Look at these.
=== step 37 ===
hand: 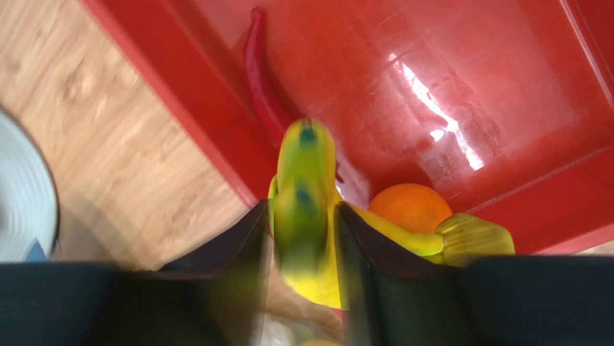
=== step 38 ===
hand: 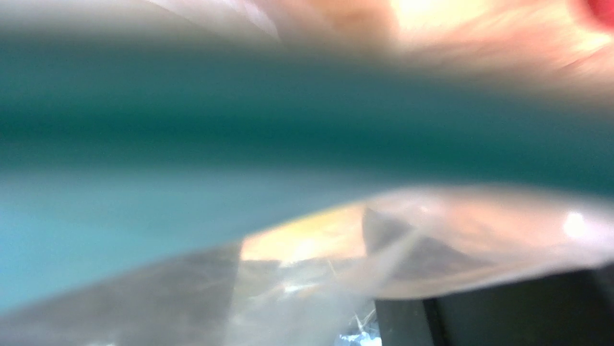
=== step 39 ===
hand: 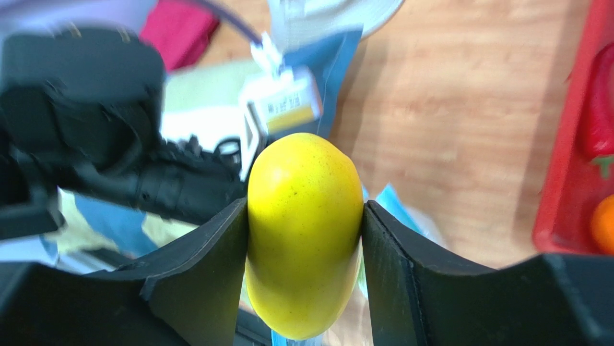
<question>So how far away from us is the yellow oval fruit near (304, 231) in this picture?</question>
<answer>It's about 119 mm away.</answer>
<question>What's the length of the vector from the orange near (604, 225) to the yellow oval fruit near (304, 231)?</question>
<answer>I'd say 351 mm.</answer>
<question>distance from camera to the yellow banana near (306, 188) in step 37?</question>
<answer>That's 134 mm.</answer>
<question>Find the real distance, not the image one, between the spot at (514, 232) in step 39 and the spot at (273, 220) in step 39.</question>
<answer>Straight line: 371 mm.</answer>
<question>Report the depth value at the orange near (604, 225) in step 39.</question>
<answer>About 304 mm from the camera.</answer>
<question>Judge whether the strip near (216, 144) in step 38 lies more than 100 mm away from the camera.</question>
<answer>Yes</answer>
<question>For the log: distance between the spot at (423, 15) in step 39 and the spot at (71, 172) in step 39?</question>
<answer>My estimate is 522 mm.</answer>
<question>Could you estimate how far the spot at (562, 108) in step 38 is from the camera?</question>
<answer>Approximately 185 mm.</answer>
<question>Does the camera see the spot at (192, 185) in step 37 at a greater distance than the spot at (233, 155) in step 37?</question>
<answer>Yes</answer>
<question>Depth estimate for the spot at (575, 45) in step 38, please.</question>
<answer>Estimated at 166 mm.</answer>
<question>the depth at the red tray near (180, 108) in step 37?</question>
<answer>Approximately 235 mm.</answer>
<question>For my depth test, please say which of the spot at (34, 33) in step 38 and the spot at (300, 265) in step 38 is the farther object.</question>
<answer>That's the spot at (300, 265) in step 38.</answer>
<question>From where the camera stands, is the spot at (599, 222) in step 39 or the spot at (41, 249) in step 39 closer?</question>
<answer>That would be the spot at (599, 222) in step 39.</answer>
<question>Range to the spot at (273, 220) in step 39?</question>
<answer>Roughly 122 mm from the viewpoint.</answer>
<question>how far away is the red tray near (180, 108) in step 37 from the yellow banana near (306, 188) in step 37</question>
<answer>It's about 149 mm.</answer>
